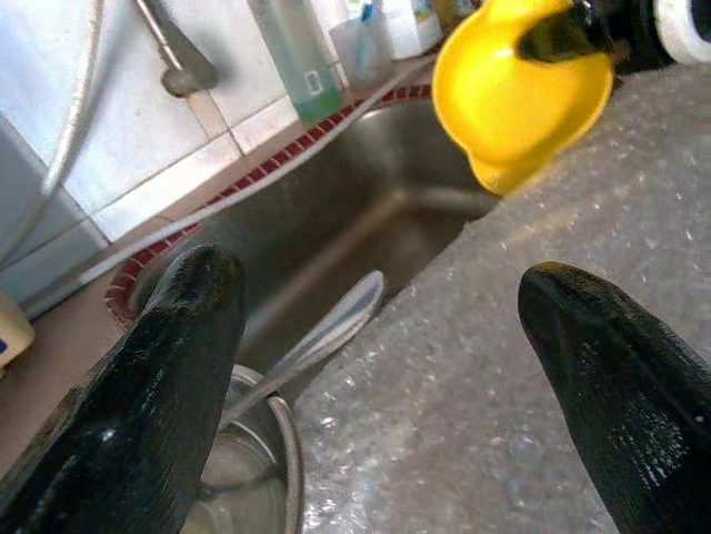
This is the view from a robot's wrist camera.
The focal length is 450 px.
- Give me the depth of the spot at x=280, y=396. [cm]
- 19 cm
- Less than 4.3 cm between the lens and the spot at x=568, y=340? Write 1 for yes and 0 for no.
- 0
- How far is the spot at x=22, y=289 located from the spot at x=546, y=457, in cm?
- 51 cm
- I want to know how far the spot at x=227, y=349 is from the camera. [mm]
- 87 mm
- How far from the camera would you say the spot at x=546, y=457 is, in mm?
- 142 mm
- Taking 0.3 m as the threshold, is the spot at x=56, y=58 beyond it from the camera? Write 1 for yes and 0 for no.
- 1
